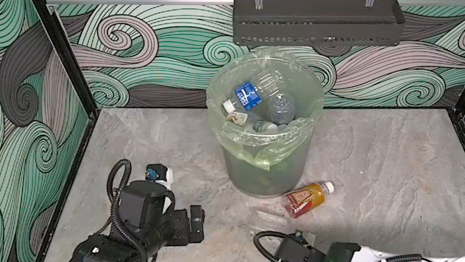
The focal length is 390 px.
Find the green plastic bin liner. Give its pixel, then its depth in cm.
(303, 79), 94.4 cm
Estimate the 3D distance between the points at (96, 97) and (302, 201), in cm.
74.7
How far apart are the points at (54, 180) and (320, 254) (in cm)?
78.3
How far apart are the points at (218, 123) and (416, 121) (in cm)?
69.1
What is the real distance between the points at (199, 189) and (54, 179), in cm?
40.3
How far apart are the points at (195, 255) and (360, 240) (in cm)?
40.2
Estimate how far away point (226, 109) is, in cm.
95.7
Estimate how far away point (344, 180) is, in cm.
106.6
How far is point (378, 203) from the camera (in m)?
1.02
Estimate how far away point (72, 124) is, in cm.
116.7
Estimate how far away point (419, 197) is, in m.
1.03
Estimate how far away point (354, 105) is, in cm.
126.4
